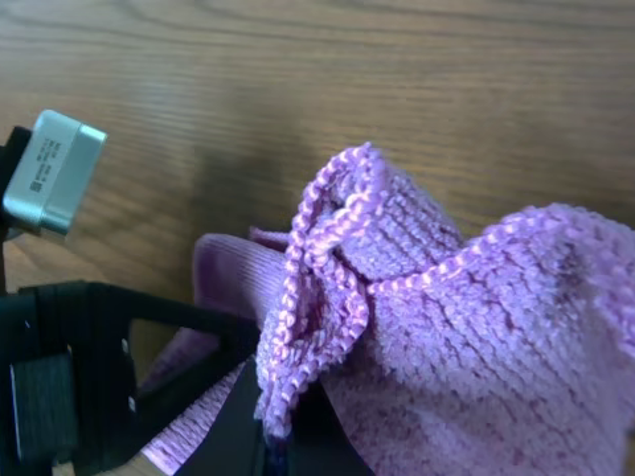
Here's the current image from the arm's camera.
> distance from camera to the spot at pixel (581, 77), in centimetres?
approximately 21.9 centimetres
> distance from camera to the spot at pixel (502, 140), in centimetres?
approximately 21.7 centimetres
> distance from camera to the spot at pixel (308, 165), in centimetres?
approximately 24.3 centimetres
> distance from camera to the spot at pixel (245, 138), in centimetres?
approximately 26.4 centimetres
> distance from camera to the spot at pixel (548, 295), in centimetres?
approximately 9.2 centimetres
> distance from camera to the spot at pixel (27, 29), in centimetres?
approximately 40.1 centimetres
